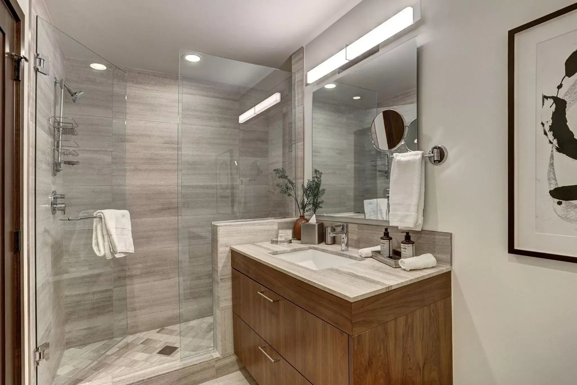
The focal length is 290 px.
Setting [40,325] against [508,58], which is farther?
[40,325]

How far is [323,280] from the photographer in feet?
3.96

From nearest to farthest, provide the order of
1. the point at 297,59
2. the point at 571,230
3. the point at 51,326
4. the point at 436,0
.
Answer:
the point at 571,230 → the point at 436,0 → the point at 51,326 → the point at 297,59

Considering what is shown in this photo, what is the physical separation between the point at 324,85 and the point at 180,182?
1268 millimetres

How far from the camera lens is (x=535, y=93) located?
110 cm

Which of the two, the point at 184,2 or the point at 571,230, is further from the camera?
the point at 184,2

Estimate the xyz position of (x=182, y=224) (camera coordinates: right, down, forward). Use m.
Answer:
(-0.75, 0.23, 2.09)

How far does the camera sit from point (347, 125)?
2.00 metres

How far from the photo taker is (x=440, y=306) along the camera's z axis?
134cm

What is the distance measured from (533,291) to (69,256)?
2.54m

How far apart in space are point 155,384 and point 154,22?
241 cm

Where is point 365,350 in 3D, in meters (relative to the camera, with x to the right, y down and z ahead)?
(0.28, 0.57, 1.07)

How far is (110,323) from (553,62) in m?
2.99

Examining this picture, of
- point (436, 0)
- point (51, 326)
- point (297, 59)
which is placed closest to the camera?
point (436, 0)

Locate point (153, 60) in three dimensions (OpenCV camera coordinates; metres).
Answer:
(-1.21, -1.18, 2.62)

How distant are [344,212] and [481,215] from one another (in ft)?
2.96

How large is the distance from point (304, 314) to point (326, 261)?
58cm

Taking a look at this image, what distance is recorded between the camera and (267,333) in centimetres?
160

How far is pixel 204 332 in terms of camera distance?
2.10 m

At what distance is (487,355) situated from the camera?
1255 millimetres

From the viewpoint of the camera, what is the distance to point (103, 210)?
6.90 ft

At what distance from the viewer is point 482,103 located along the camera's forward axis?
127 centimetres

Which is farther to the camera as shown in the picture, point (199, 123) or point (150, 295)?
point (150, 295)
